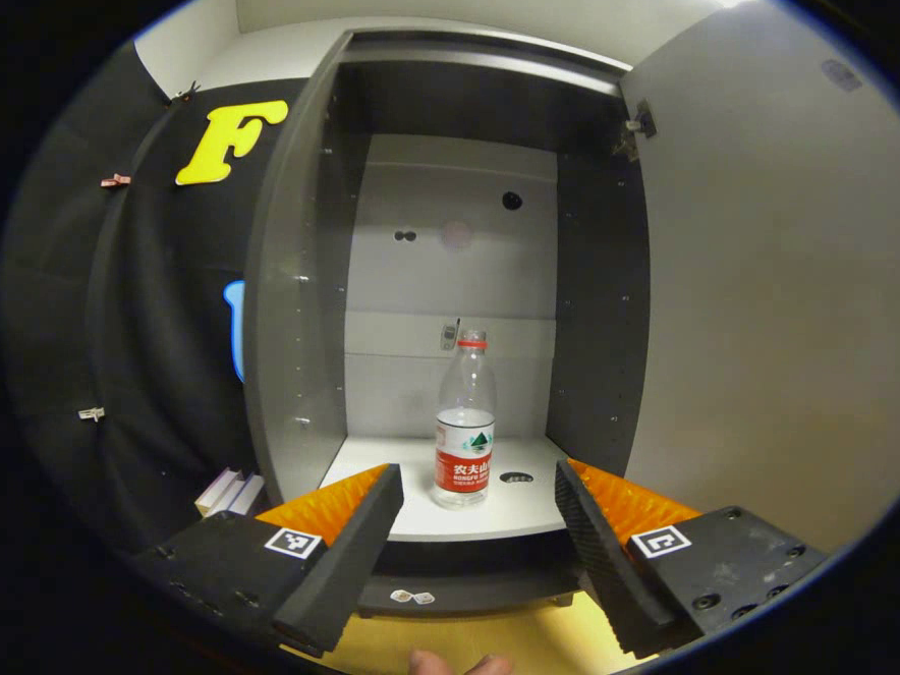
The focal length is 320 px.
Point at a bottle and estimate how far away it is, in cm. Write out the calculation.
Pixel: (467, 391)
Endpoints: (435, 417), (494, 420)
Size in pixels = √((494 - 435)² + (420 - 417)²) = 59 px
Actual size ≈ 5.9 cm
Distance = focal length × actual size / size in pixels = 320 × 5.9 / 59 = 32.0 cm
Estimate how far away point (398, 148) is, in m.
0.507
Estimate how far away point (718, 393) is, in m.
0.192
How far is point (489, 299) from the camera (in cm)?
54.1
